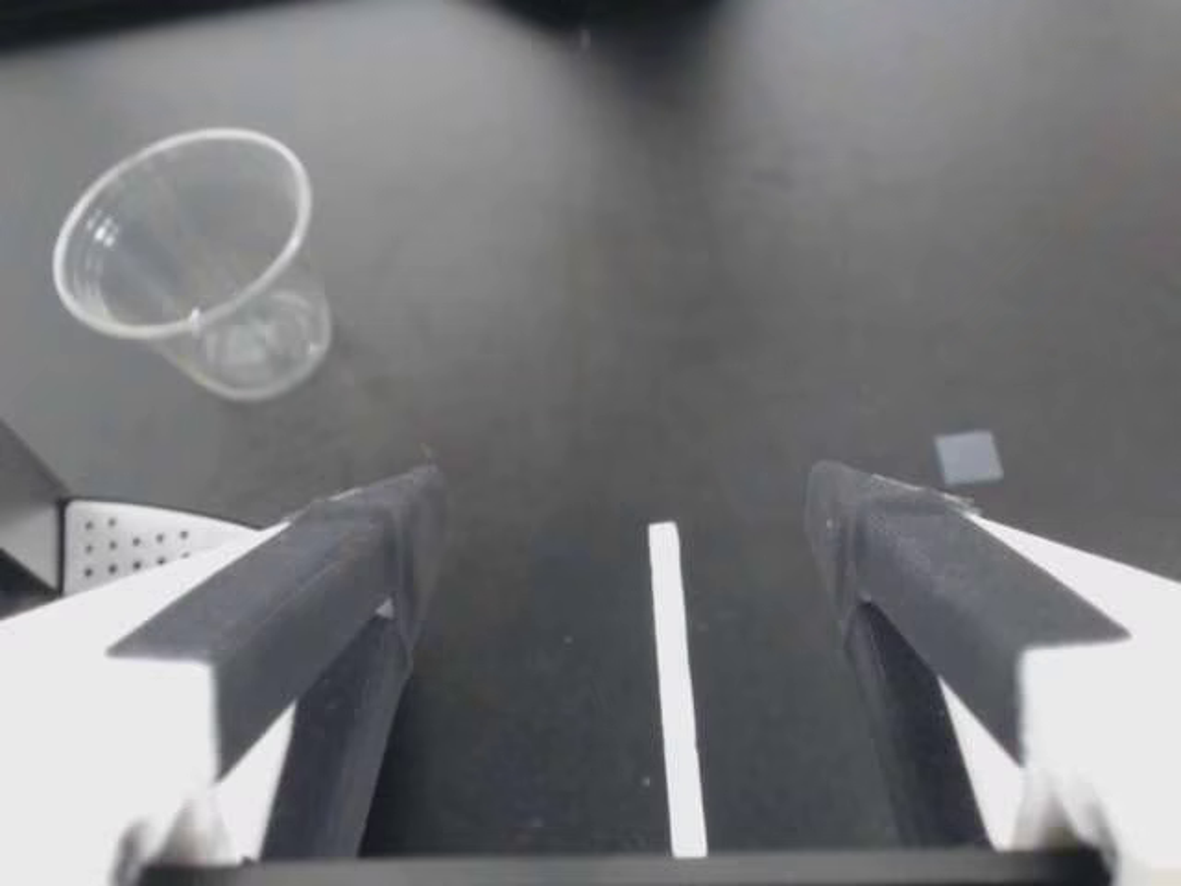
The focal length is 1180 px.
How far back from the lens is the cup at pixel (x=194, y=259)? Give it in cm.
46.5 cm
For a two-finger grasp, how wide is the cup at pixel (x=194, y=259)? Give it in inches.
3.7 in
